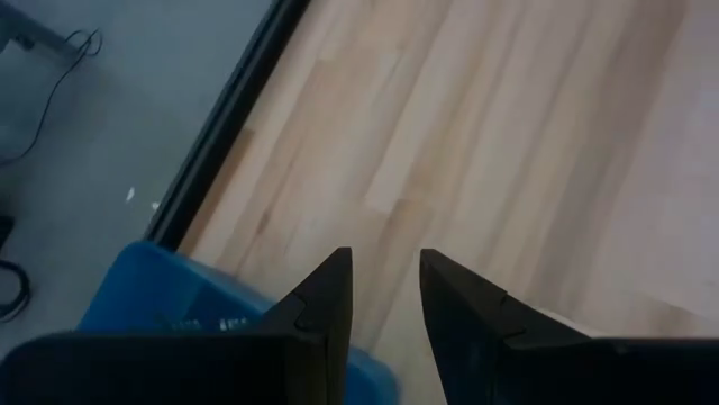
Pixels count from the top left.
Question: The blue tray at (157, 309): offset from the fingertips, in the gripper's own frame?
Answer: 0.151 m to the left, 0.097 m down and 0.112 m forward.

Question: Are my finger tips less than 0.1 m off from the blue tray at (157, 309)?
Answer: Nope.

